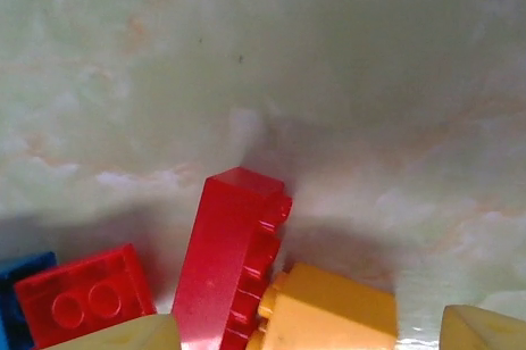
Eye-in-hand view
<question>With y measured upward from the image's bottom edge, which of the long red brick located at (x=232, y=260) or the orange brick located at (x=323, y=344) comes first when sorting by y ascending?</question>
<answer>the orange brick</answer>
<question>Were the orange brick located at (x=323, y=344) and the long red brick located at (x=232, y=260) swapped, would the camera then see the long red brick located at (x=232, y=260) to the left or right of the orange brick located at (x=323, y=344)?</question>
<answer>right</answer>
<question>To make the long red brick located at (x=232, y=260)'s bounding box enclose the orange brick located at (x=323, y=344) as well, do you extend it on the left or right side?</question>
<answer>right</answer>
